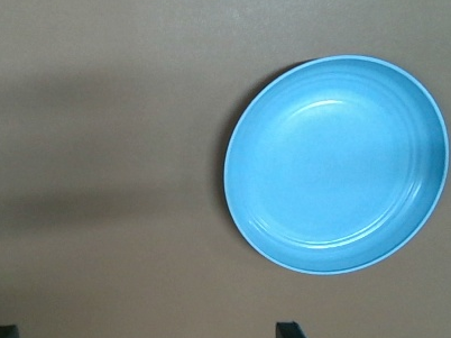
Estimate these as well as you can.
the blue plate seen at (x=338, y=155) camera range - 15.4 inches.
the blue plate seen at (x=338, y=155) width - 7.7 inches.
